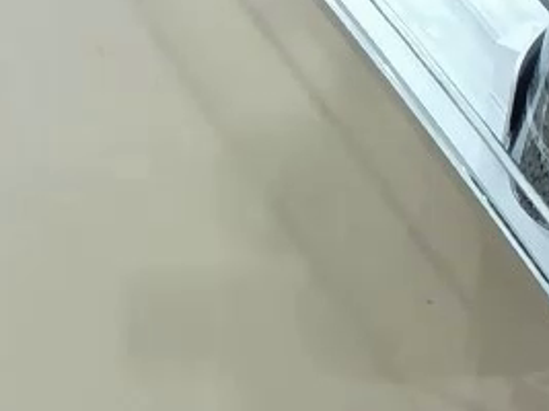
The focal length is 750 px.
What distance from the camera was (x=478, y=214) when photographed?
10.40 inches

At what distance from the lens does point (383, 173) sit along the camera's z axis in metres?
0.274

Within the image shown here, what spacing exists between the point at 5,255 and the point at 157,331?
2.95 inches

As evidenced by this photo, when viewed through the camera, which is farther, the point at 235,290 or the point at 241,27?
the point at 241,27

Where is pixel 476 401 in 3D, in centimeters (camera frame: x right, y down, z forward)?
(7.1, 6.9, 24.8)

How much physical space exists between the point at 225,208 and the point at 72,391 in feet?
0.302

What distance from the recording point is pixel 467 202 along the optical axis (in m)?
0.266

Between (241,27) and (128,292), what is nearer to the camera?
(128,292)

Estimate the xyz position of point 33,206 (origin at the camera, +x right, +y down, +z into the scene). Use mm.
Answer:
(-99, -1, 295)

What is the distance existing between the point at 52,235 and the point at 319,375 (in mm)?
121

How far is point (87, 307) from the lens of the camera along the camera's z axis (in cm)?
28.0

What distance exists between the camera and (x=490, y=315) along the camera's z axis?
0.835 ft

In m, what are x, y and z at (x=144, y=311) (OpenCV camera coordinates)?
(-0.049, 0.040, 0.276)

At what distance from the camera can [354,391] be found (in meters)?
0.256

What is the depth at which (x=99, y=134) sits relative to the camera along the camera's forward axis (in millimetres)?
298

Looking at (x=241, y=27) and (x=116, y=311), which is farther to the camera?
(x=241, y=27)

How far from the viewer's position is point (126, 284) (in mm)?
280

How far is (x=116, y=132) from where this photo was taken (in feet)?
0.975

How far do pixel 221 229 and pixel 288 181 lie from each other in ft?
0.102

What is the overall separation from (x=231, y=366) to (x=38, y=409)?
81mm

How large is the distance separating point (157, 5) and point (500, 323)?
19.2 cm
